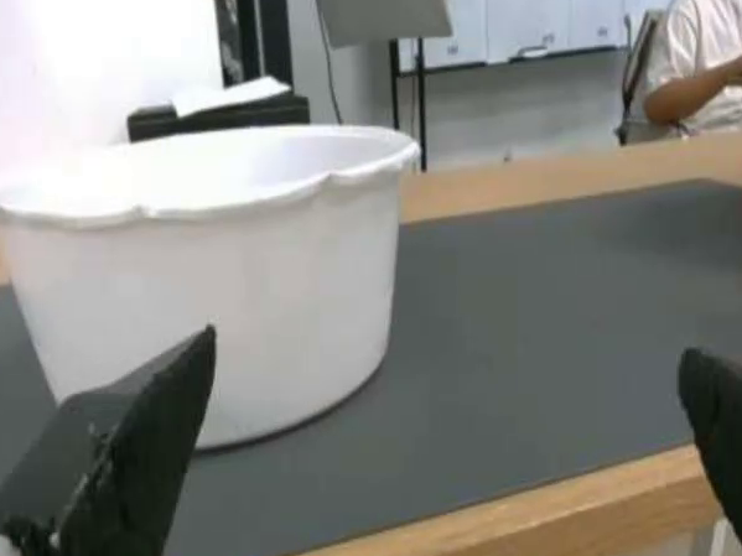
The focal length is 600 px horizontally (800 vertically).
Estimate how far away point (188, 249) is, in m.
0.256
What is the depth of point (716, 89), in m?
1.875
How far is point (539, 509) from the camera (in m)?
0.266
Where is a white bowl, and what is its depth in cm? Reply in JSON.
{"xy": [252, 232], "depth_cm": 26.4}
